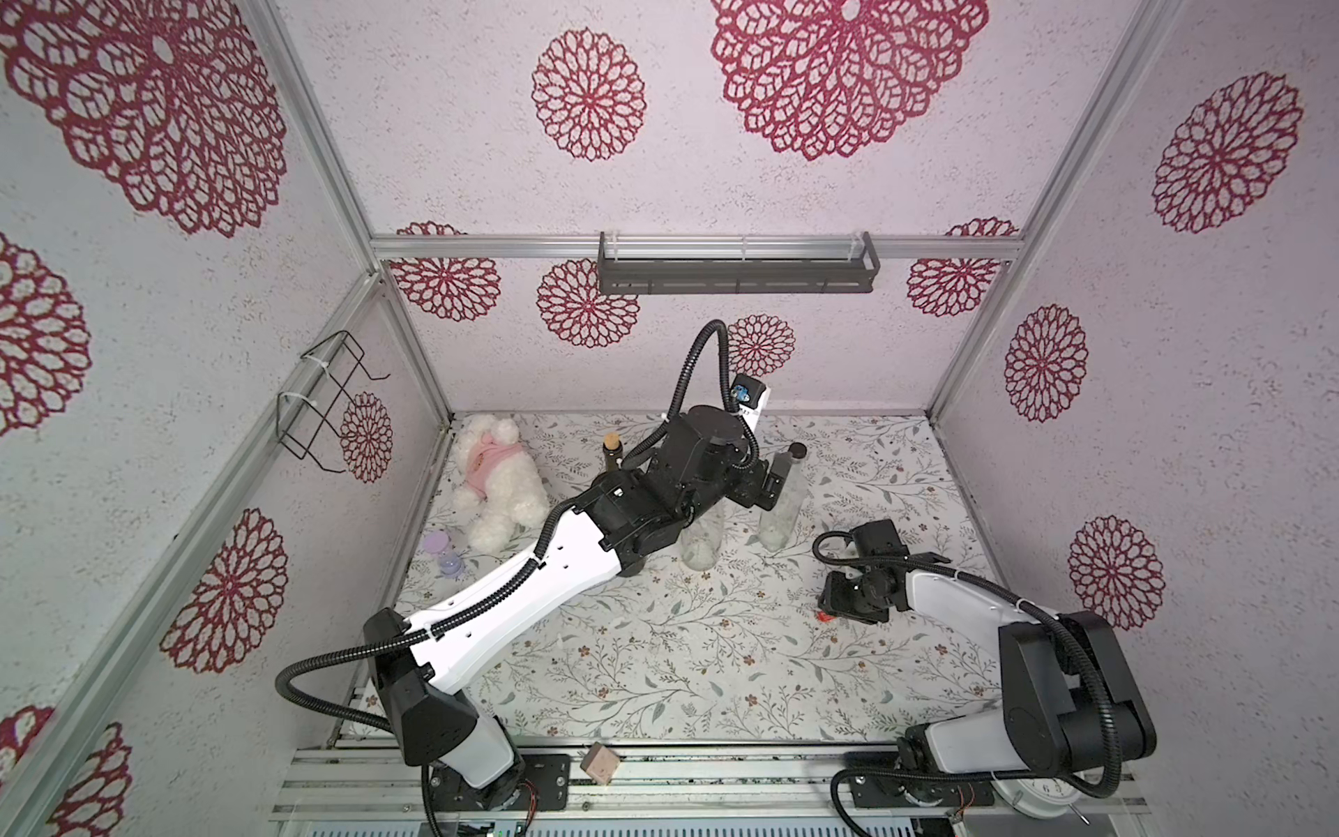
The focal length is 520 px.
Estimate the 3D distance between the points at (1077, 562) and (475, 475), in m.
1.088
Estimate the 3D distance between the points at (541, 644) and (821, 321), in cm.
84.4
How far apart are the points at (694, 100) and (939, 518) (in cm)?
87.5
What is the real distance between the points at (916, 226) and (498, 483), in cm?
91.6
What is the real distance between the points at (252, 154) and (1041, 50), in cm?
110.9
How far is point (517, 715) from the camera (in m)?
0.817
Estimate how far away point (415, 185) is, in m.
0.878
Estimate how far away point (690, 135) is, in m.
0.822
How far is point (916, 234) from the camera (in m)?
0.948
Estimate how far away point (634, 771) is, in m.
0.771
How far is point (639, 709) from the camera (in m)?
0.822
